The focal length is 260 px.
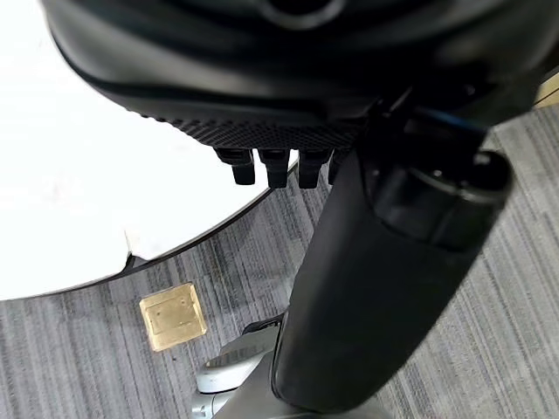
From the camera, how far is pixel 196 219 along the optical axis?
256 mm

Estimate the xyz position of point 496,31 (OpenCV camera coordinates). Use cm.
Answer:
(3.0, -2.8, 3.9)

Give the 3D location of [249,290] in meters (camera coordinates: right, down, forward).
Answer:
(-0.099, 0.164, 0.619)

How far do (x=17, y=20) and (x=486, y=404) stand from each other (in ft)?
3.44

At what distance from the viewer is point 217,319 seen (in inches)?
23.92

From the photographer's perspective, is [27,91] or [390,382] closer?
[27,91]

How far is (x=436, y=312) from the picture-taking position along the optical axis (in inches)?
2.10

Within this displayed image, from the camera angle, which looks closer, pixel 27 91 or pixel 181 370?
pixel 27 91

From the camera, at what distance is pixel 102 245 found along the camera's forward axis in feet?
0.80

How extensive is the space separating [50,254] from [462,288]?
77.4cm

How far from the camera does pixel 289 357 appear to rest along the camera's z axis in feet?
0.27

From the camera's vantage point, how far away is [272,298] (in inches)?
24.32

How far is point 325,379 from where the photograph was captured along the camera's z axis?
78 mm

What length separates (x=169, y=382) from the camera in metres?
0.58

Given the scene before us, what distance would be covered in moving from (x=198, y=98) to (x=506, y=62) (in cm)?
5.3

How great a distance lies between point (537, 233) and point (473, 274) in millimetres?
217

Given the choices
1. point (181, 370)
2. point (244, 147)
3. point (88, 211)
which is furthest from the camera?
point (181, 370)

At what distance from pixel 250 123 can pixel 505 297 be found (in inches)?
32.66

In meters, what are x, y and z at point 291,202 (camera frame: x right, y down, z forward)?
(-0.001, -0.045, 0.656)

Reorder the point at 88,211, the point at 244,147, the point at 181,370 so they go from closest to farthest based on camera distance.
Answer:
the point at 244,147 → the point at 88,211 → the point at 181,370

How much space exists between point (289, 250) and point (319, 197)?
15.2cm

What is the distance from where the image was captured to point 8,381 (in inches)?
22.40
